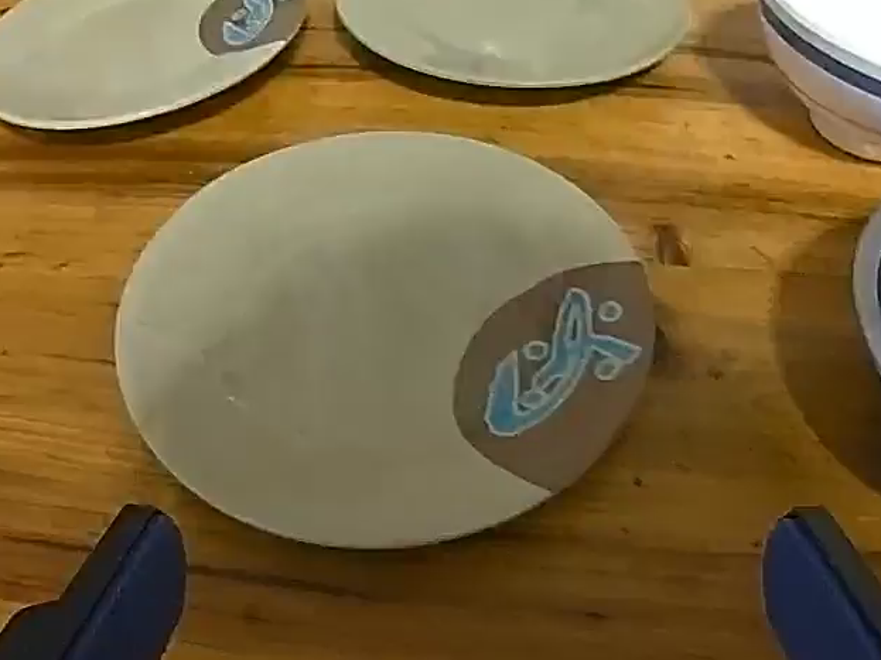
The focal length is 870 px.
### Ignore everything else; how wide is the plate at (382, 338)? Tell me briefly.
Looks like 14.9 cm.

